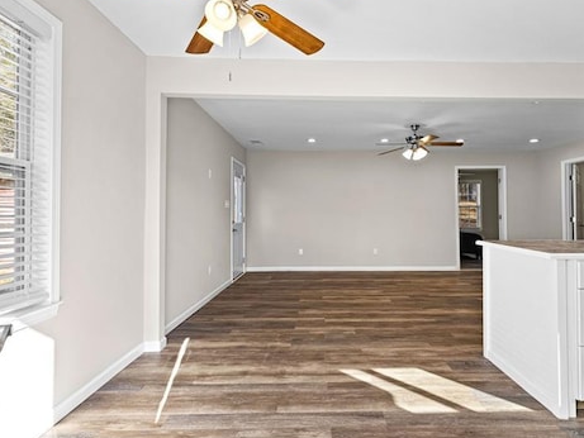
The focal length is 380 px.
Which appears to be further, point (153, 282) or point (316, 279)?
point (316, 279)

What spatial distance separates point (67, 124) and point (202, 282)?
2821 mm

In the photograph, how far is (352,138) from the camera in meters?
6.23

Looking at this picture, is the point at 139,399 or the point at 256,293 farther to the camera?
the point at 256,293

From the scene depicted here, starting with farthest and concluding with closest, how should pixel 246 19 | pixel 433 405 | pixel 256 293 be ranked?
1. pixel 256 293
2. pixel 433 405
3. pixel 246 19

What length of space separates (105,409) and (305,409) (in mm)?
1151

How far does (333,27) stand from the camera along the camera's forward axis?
8.74ft

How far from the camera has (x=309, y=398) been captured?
2.31 m

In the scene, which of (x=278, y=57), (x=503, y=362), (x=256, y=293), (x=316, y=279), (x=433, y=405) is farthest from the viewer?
(x=316, y=279)

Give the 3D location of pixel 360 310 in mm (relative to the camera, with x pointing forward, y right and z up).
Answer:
(4376, 810, -1070)

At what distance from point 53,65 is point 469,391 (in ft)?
10.0

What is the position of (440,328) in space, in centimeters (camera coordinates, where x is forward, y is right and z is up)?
(360, 145, -107)

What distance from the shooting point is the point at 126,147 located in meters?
2.87

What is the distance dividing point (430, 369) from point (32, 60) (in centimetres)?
306

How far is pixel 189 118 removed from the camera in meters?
4.21

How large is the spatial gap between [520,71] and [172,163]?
3316mm

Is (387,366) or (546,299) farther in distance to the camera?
(387,366)

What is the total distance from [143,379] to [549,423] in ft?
8.19

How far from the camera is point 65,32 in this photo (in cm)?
223

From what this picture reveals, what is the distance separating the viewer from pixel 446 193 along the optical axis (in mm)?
7400

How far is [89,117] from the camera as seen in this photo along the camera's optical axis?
2.43 m

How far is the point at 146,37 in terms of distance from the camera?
2.92 m

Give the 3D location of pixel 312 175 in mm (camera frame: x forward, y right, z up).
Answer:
(7596, 431, 878)
